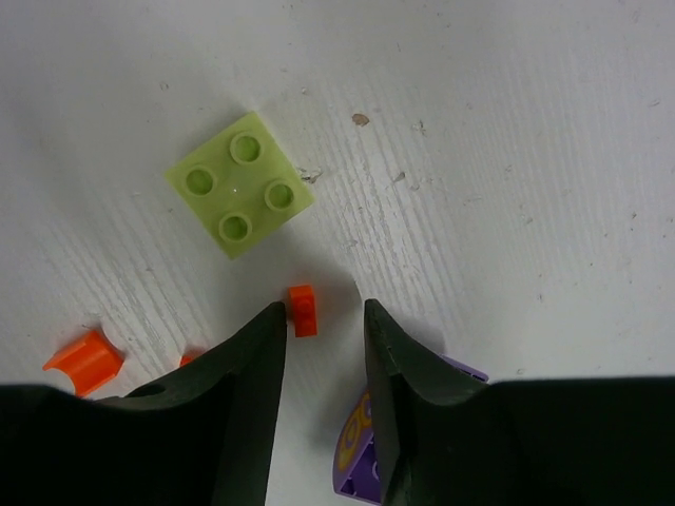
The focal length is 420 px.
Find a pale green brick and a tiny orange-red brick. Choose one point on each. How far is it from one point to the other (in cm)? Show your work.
Pale green brick: pixel (239, 183), depth ≈ 11.9 cm
Tiny orange-red brick: pixel (303, 311), depth ≈ 14.9 cm
Difference in the image plane ≈ 4.3 cm
Depth difference = 14.9 − 11.9 = 3.0 cm
Distance = √(difference in the image plane² + depth difference²) = √(4.3² + 3.0²) = 5.2 cm
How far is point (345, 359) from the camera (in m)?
0.163
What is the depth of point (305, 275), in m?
0.150
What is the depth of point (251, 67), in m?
0.129
